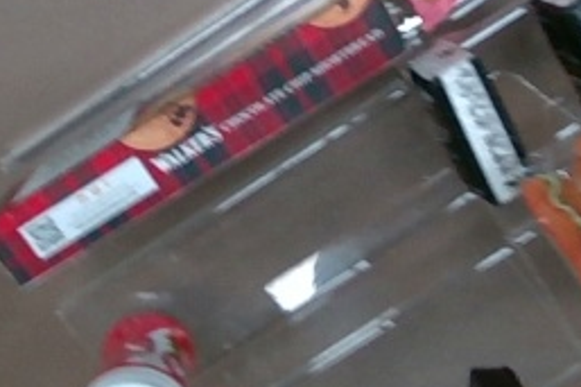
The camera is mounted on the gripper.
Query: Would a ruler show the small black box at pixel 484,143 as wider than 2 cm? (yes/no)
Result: yes
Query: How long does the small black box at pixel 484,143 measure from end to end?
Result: 8.1 cm
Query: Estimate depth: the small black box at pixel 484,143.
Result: 41.6 cm
